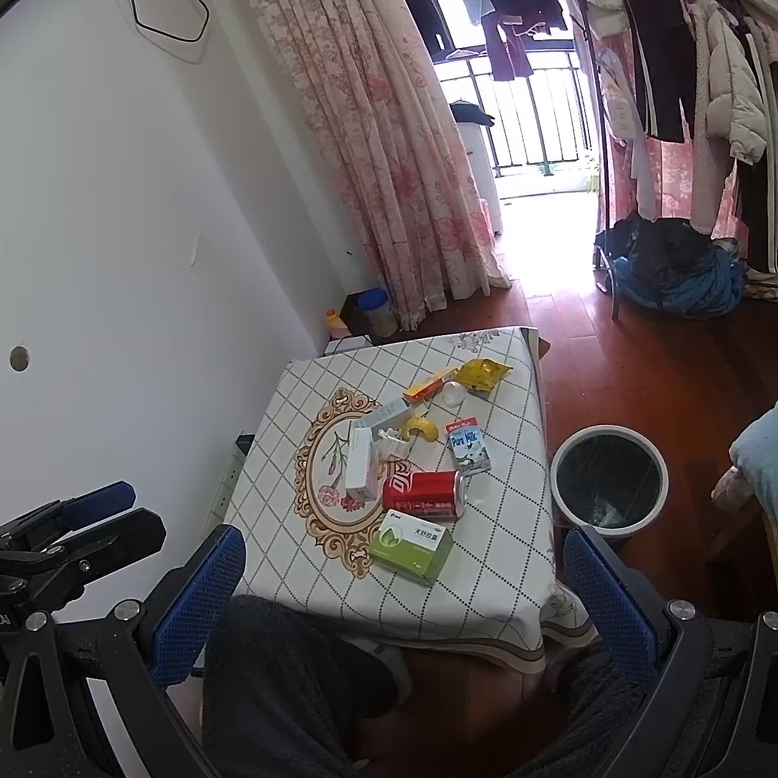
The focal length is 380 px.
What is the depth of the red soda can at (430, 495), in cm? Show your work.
True size ~ 11.3 cm
Edges: (381, 495), (464, 495)
Size in the image = 464 - 381 = 83 px
Distance = focal length * true size / size in the image = 380 * 11.3 / 83 = 51.7 cm
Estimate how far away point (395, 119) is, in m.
1.032
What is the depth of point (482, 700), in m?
0.664
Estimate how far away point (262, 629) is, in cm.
38.8
